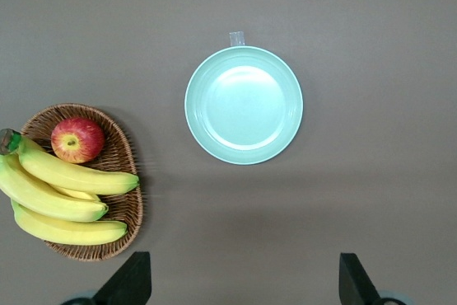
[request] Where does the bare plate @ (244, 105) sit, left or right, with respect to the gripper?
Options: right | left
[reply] left
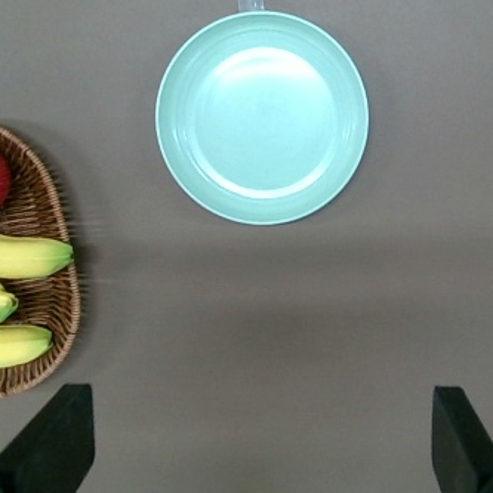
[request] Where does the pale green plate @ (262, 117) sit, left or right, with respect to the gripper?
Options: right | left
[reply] left
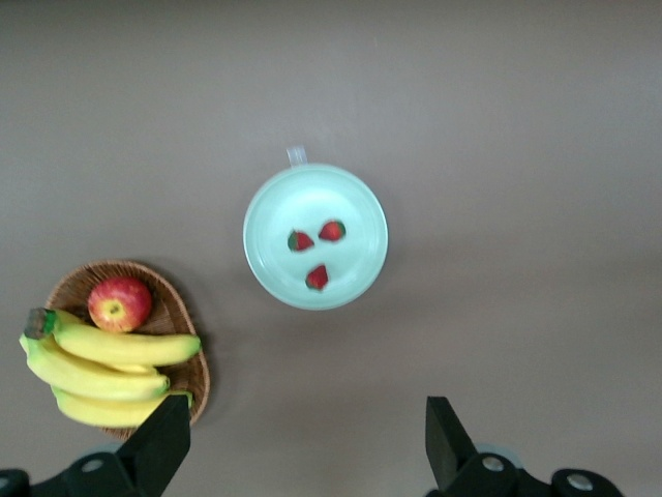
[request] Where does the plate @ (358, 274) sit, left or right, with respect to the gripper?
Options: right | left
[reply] right
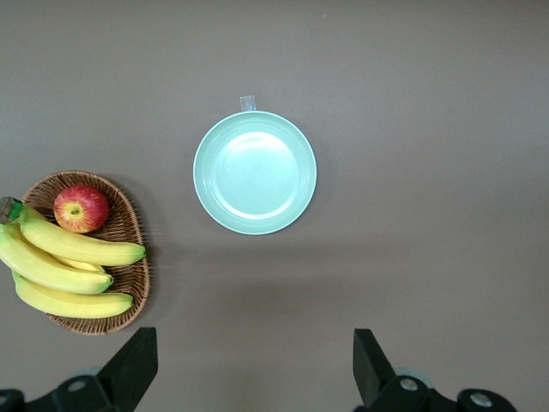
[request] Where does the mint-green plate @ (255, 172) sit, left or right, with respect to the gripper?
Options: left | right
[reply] left
